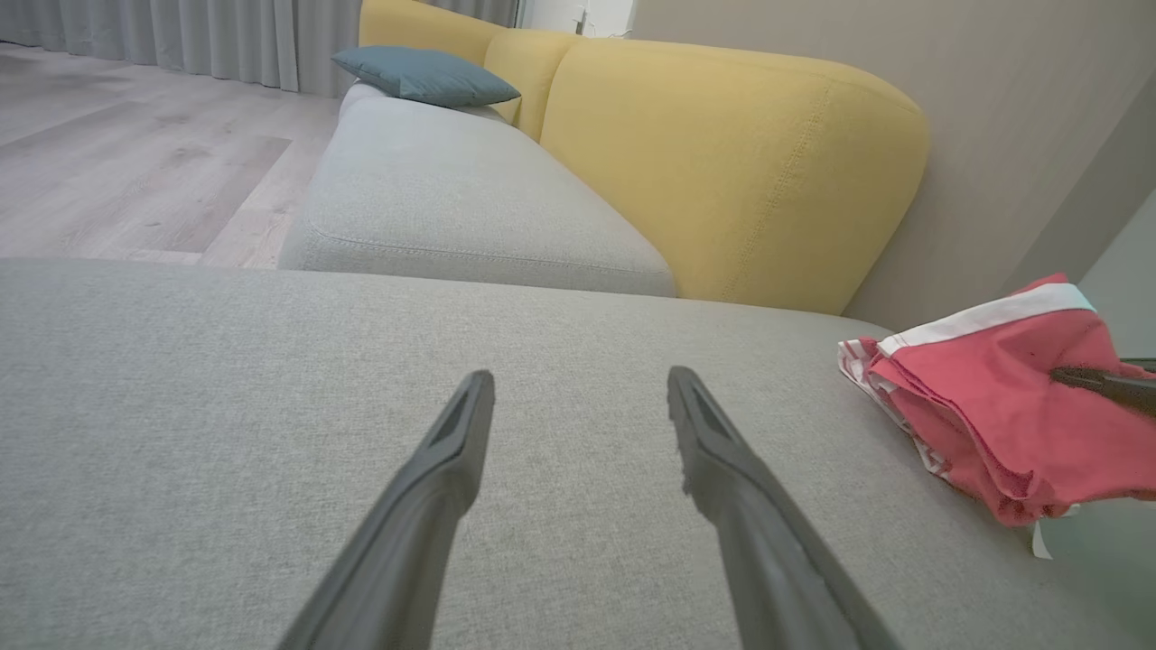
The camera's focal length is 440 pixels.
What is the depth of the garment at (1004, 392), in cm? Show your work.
Actual size ~ 15.2 cm
Edge pixels: (977, 306), (1043, 517)
Size in pixels = sqrt((1043 - 977)**2 + (517 - 306)**2) = 221 px
Distance = focal length * actual size / size in pixels = 440 * 15.2 / 221 = 30.3 cm
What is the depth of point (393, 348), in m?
0.288
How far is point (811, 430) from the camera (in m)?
0.323
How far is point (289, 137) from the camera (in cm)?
194.3
